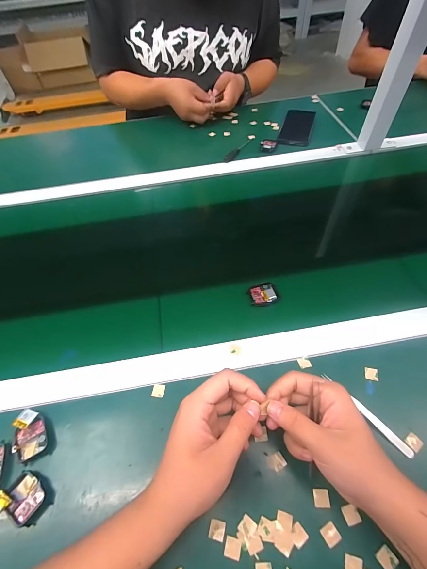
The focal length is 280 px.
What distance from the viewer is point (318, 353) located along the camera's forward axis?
373 millimetres

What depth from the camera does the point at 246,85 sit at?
0.806m

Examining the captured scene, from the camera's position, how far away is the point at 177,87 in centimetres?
71.6

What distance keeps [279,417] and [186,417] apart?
0.086 meters

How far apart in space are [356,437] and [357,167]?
681mm

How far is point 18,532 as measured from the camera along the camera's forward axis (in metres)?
0.291

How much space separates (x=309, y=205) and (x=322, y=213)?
0.182 ft

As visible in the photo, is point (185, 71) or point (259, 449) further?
point (185, 71)

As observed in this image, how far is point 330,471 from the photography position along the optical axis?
0.755 feet

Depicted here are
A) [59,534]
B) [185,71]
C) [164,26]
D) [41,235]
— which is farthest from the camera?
[185,71]

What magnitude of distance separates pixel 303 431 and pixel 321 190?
88.3 centimetres

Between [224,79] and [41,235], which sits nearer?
[41,235]

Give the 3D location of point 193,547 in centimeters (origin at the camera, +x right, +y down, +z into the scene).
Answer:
(-2.0, 26.3, 27.5)

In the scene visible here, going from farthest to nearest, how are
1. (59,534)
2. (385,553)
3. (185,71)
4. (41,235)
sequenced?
(185,71) → (41,235) → (59,534) → (385,553)

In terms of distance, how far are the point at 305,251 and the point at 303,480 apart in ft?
2.834

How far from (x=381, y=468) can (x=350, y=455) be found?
2.7 centimetres

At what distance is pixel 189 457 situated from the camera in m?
0.223

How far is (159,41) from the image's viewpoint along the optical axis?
72.4 cm

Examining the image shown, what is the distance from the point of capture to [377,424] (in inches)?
12.63

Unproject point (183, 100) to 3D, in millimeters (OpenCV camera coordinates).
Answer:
(-78, -475, 710)

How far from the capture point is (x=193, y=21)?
0.712m

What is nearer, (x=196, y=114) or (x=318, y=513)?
(x=318, y=513)

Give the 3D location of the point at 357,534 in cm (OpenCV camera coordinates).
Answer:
(14.3, 24.9, 27.4)
